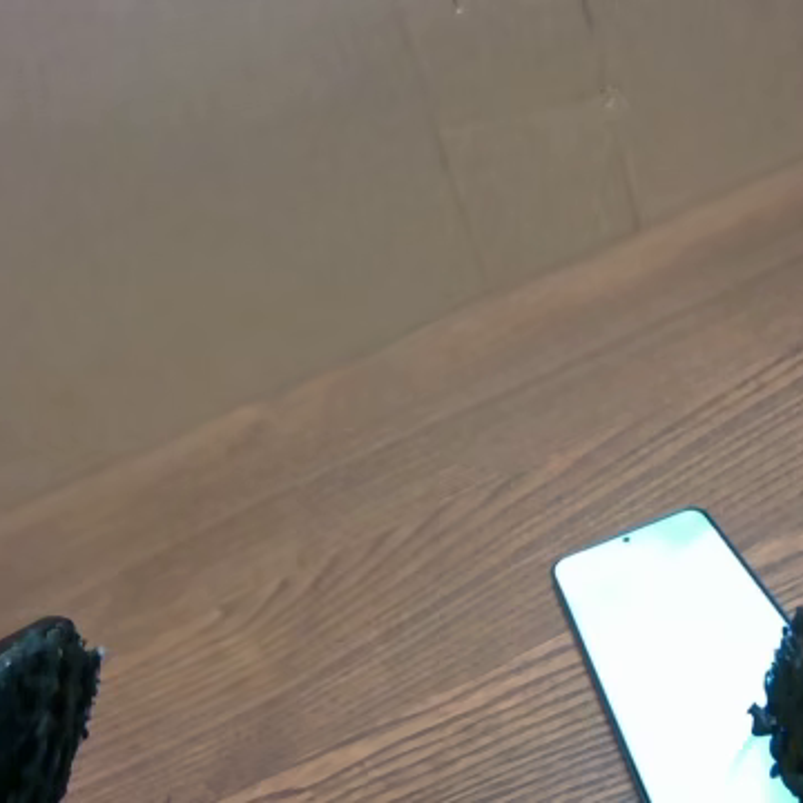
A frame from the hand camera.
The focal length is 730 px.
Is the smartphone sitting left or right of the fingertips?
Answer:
right
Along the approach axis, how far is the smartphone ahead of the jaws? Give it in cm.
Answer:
15.6 centimetres
